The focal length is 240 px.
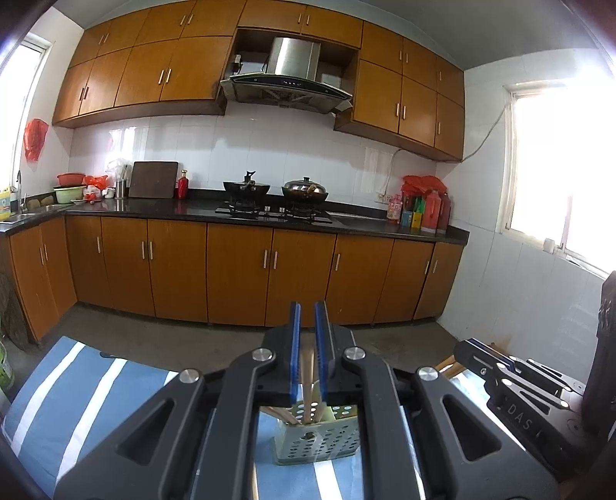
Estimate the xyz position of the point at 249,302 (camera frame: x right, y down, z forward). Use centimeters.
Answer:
(-36.4, 32.6, 143.9)

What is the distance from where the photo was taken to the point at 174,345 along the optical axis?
1.206 metres

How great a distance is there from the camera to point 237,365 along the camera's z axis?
68 mm

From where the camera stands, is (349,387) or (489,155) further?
(489,155)

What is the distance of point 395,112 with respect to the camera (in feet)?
4.772

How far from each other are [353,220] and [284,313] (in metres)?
0.829

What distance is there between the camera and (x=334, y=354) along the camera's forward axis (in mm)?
79

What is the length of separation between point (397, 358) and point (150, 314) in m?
1.706

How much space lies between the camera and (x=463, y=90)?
1.479 metres

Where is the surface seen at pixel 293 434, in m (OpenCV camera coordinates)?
(-0.016, 0.203, 0.204)

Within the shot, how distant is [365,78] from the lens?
1338mm

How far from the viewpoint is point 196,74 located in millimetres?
1099

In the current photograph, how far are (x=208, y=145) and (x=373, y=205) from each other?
4.904 ft

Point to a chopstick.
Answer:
[308,389]

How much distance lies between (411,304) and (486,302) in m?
0.638

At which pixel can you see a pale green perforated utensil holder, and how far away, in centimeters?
(318, 442), 22.6 centimeters

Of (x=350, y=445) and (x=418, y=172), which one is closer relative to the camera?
(x=350, y=445)

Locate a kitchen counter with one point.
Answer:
(154,212)

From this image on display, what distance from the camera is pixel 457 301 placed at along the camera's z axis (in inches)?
67.72

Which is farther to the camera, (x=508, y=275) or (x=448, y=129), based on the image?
(x=448, y=129)
